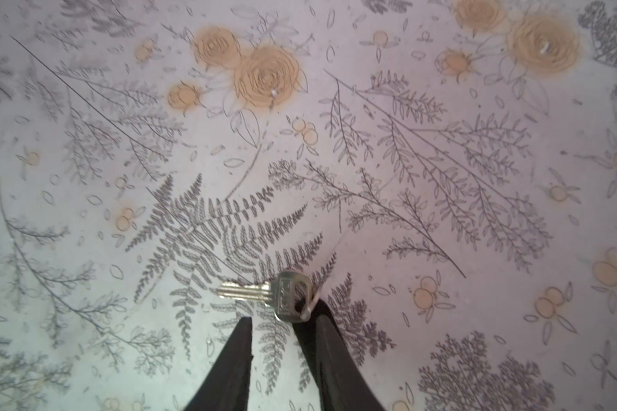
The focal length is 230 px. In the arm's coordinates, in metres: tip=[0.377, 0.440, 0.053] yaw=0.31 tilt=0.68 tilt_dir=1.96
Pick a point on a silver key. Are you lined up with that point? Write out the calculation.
Silver key: pixel (275, 293)
Spot straight below the gripper: (285, 313)
Error right in the picture ≈ -0.005 m
Error up in the picture ≈ 0.009 m
Picture right, in the arm's axes = (cos(yaw), sin(yaw)) = (cos(0.31), sin(0.31)) = (0.952, 0.305)
Picture up, in the arm's axes = (-sin(yaw), cos(yaw)) = (-0.305, 0.952)
Move = error right × picture right + error up × picture up = -0.005 × (0.952, 0.305) + 0.009 × (-0.305, 0.952) = (-0.008, 0.007) m
Target = tip + move = (0.377, 0.440) + (-0.008, 0.007) = (0.369, 0.447) m
Length of the move = √((-0.008)² + 0.007²) = 0.011 m
Lined up (within 0.02 m)? 0.011 < 0.02, so yes
